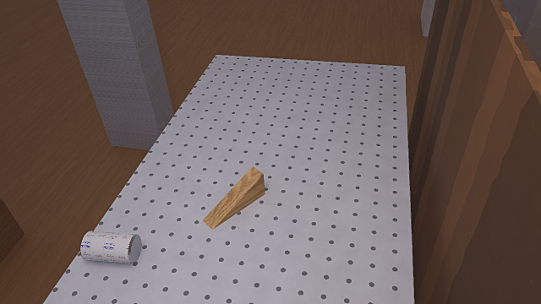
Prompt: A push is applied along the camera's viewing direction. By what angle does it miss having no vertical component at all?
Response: About 40 deg.

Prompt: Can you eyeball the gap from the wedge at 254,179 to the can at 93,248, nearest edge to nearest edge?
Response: About 16 cm.

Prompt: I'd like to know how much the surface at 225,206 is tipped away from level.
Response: About 23 deg.

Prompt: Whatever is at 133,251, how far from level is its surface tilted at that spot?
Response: About 88 deg.

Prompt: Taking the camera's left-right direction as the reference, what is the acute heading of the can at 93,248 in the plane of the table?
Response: About 7 deg.

